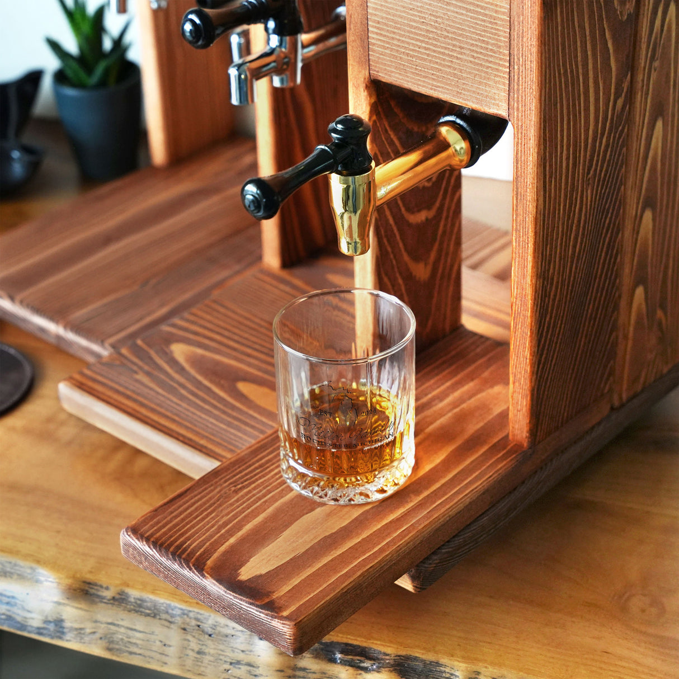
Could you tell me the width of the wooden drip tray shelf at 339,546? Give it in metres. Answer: 0.113m
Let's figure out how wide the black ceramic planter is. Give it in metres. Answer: 0.094m
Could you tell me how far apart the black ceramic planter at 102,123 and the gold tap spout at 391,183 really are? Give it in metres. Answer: 0.733m
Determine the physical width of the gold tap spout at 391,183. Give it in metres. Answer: 0.023m
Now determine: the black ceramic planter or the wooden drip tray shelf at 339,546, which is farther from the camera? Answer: The black ceramic planter
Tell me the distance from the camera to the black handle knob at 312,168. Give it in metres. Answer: 0.807m
